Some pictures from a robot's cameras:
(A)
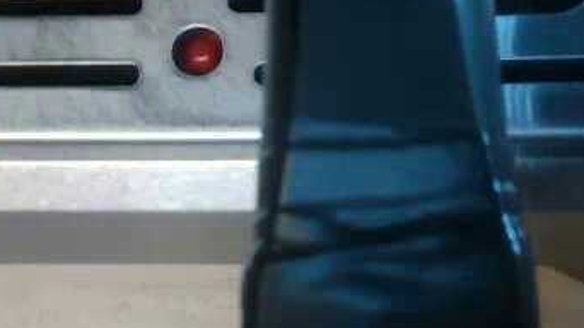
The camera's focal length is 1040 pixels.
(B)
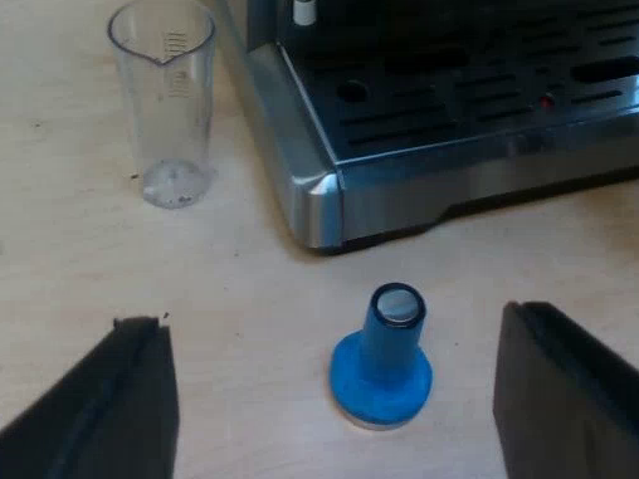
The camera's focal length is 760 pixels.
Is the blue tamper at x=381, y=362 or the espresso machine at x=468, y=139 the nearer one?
blue tamper
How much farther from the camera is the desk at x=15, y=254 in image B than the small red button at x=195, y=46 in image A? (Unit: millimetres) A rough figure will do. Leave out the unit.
201
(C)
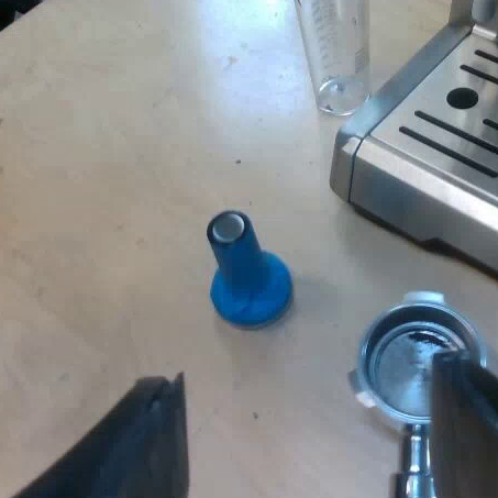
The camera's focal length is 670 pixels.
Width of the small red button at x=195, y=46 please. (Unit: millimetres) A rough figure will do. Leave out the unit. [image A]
10
